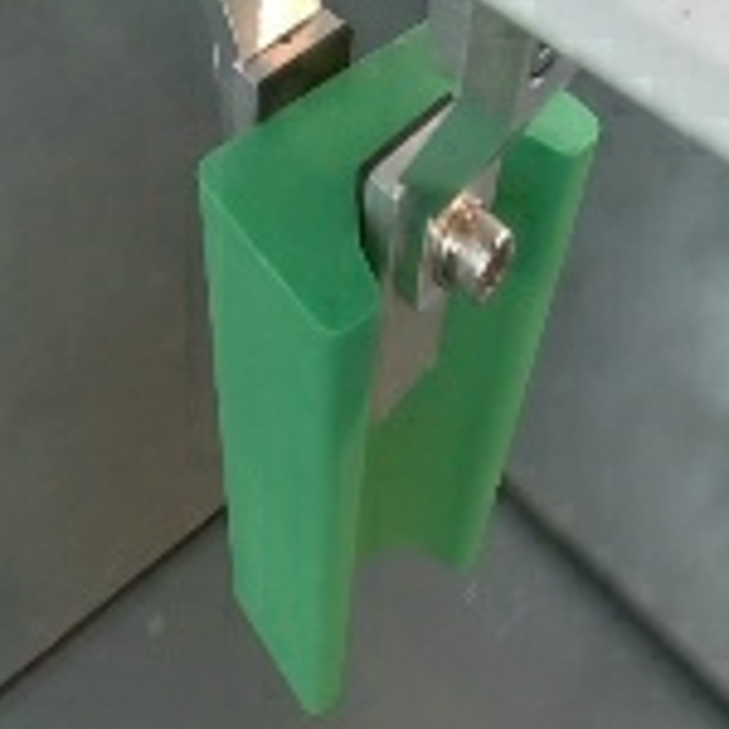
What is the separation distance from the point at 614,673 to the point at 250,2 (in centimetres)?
32.9

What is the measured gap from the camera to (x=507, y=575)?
402mm

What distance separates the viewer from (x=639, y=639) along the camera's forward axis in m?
0.392

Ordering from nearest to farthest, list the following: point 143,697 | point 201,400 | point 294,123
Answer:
point 294,123, point 143,697, point 201,400

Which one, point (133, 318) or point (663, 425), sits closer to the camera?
point (133, 318)

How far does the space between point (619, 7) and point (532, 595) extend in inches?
13.80

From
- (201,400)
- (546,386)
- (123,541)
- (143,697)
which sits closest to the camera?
(143,697)

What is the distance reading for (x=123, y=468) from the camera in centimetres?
35.8

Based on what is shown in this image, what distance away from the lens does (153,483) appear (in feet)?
1.206

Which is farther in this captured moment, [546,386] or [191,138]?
[546,386]

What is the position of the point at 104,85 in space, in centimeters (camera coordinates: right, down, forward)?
(-12.4, -9.9, 36.2)

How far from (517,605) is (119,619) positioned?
0.661ft

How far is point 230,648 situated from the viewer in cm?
35.5

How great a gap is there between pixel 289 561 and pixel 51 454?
223mm

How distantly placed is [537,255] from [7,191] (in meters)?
0.269

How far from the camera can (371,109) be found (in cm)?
13.5

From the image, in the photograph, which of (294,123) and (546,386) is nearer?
(294,123)

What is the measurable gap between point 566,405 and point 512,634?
9.8 centimetres

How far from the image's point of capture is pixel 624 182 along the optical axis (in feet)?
1.404

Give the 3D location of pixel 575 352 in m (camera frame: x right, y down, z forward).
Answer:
(0.112, -0.004, 0.423)

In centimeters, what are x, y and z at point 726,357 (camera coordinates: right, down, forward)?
(17.7, -0.1, 39.5)

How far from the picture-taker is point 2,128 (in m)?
0.332

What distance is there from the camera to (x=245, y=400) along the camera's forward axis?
14.1cm
